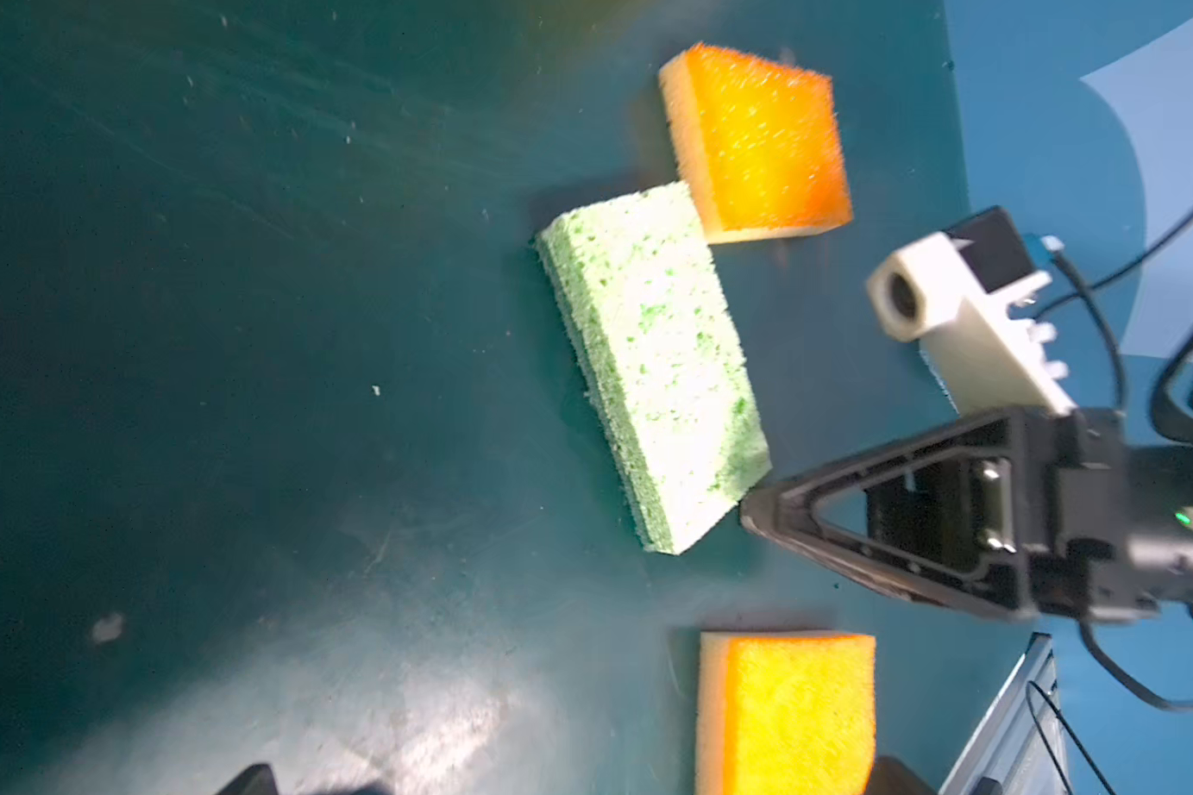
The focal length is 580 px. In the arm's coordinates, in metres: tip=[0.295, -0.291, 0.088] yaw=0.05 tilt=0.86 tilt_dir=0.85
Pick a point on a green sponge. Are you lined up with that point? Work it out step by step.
Green sponge: pixel (625, 253)
Going straight down, the gripper lands at: (378, 674)
Gap right in the image ≈ 0.074 m
Gap up in the image ≈ 0.121 m
Image right, in the arm's axes = (cos(yaw), sin(yaw)) = (cos(0.05), sin(0.05)) = (0.999, 0.050)
Image up, in the arm's axes = (-sin(yaw), cos(yaw)) = (-0.050, 0.999)
Move = gap right * image right + gap up * image up = 0.074 * (0.999, 0.050) + 0.121 * (-0.050, 0.999) = (0.068, 0.125) m
New position = tip + move = (0.295, -0.291) + (0.068, 0.125) = (0.363, -0.166) m
Distance to move = sqrt(0.068^2 + 0.125^2) = 0.142 m
Lined up (within 0.02 m)? 0.142 >= 0.02, so no
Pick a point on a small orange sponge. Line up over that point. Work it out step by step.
Small orange sponge: pixel (787, 691)
Going straight down, the gripper lands at: (378, 674)
Gap right in the image ≈ 0.167 m
Gap up in the image ≈ -0.030 m
Image right, in the arm's axes = (cos(yaw), sin(yaw)) = (cos(0.05), sin(0.05)) = (0.999, 0.050)
Image up, in the arm's axes = (-sin(yaw), cos(yaw)) = (-0.050, 0.999)
Move = gap right * image right + gap up * image up = 0.167 * (0.999, 0.050) + (-0.030) * (-0.050, 0.999) = (0.168, -0.022) m
New position = tip + move = (0.295, -0.291) + (0.168, -0.022) = (0.463, -0.313) m
Distance to move = sqrt(0.168^2 + (-0.022)^2) = 0.169 m
Lined up before the move (within 0.02 m)? 0.169 >= 0.02, so no
